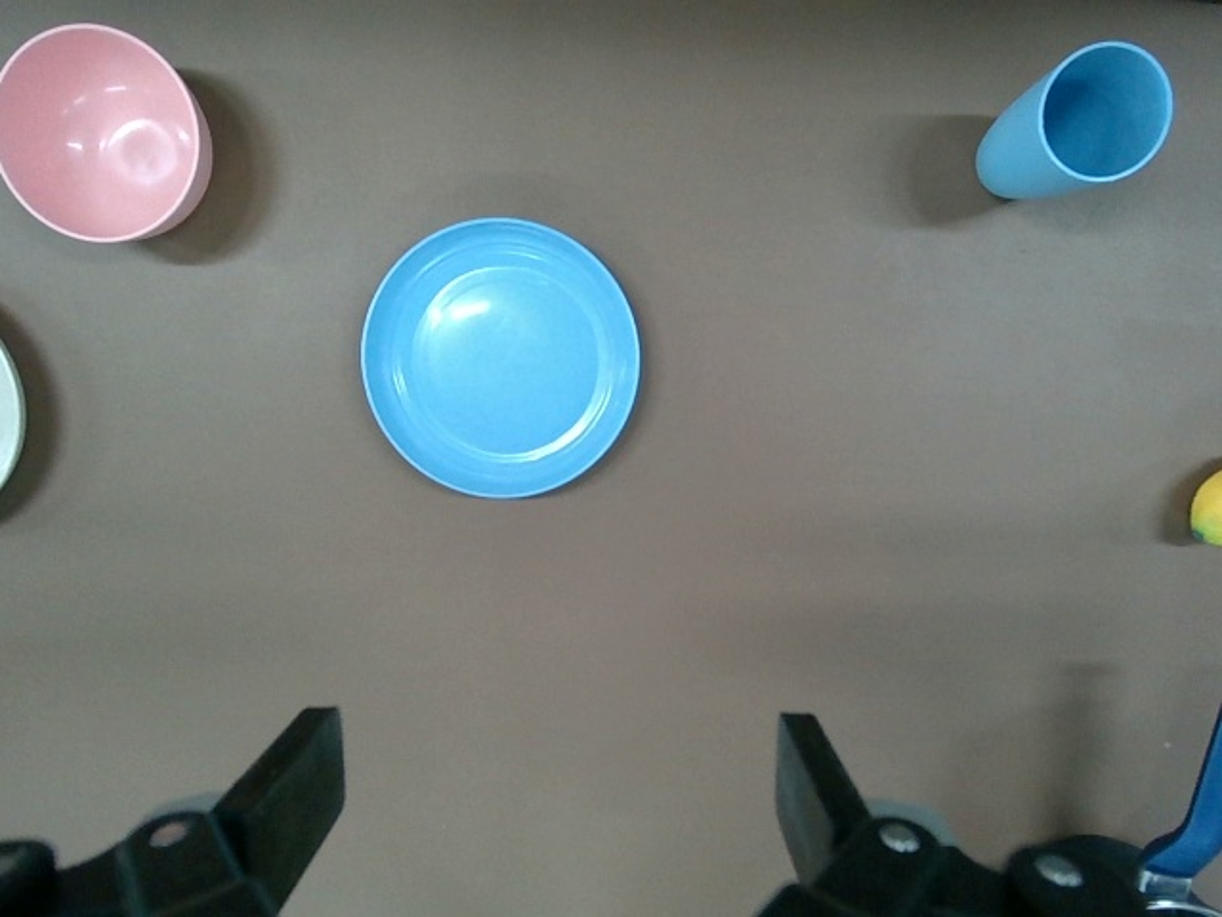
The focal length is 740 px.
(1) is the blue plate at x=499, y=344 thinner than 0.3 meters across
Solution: Yes.
